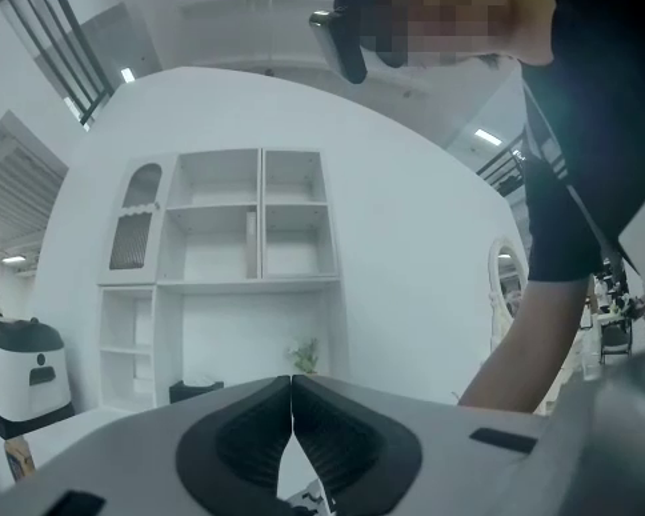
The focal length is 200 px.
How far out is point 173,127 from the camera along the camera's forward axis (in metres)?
1.111

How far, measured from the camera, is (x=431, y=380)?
97.1 centimetres

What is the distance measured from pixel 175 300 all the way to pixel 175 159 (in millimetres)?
667

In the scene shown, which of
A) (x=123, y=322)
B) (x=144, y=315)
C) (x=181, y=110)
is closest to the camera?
(x=123, y=322)

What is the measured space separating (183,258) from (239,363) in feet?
1.871

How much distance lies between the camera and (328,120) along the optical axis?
1428 millimetres

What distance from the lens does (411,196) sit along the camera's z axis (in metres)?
1.355

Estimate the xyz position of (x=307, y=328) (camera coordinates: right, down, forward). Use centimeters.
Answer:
(-6.5, 32.5, 88.8)

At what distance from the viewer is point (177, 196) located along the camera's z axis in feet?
2.561

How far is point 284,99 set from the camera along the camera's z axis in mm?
1425

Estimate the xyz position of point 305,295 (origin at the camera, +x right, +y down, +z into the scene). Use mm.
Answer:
(-76, 176, 939)

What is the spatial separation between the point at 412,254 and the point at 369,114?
4.207 ft

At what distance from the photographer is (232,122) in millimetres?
1224

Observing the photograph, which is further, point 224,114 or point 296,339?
point 224,114

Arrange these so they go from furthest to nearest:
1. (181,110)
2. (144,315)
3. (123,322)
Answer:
(181,110) > (144,315) > (123,322)

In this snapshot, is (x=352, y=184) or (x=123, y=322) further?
(x=352, y=184)

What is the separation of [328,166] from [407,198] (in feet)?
1.834

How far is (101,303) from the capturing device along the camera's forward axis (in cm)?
49.1

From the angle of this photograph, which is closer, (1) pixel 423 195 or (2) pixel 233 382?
(2) pixel 233 382

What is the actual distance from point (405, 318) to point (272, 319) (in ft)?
2.322

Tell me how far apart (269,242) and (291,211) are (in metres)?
0.220

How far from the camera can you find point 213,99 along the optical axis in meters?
1.282

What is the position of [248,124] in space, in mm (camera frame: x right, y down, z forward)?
(-480, -958, 1241)
